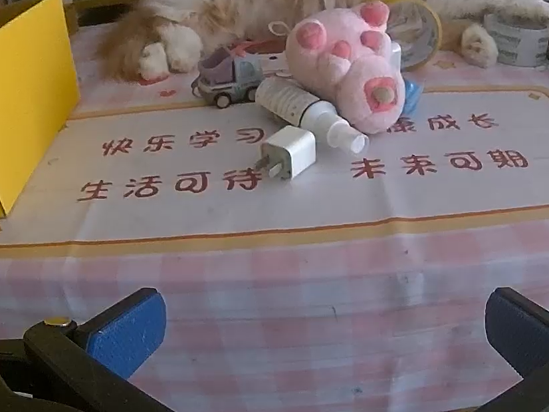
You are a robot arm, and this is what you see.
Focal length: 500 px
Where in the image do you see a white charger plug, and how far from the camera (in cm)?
(289, 152), 32.4 cm
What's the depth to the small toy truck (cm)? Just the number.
43.1
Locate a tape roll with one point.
(419, 24)
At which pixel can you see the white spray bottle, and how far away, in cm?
(309, 114), 36.1 cm
